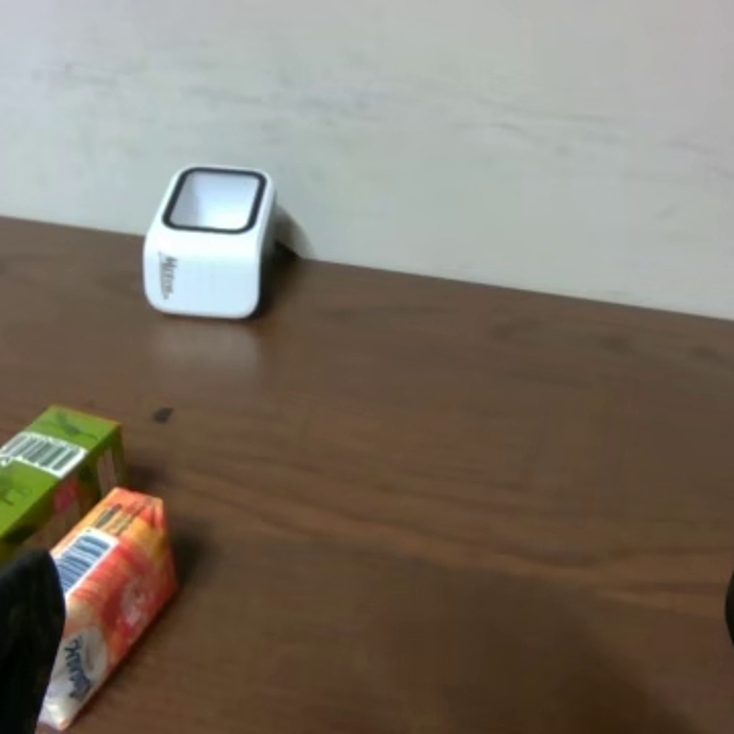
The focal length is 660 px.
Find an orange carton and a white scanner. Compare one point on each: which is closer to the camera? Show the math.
Orange carton: pixel (113, 557), depth ≈ 23.9 cm
White scanner: pixel (208, 245), depth ≈ 48.5 cm
Compare the depths: 23.9 < 48.5
Answer: orange carton
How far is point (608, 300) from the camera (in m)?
0.595
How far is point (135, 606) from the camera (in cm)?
25.1
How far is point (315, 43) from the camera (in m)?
0.534
